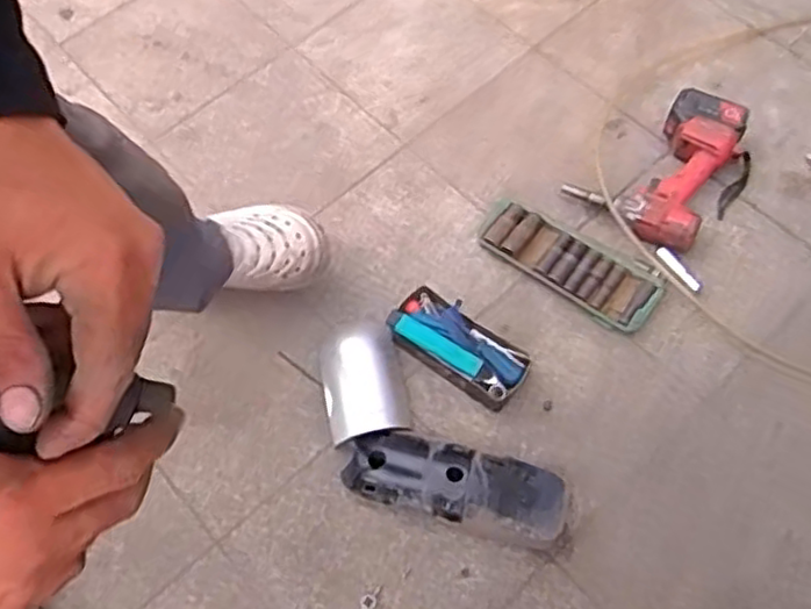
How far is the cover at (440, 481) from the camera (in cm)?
99.2
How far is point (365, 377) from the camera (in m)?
1.052
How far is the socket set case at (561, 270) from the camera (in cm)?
114.1
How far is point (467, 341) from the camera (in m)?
1.051
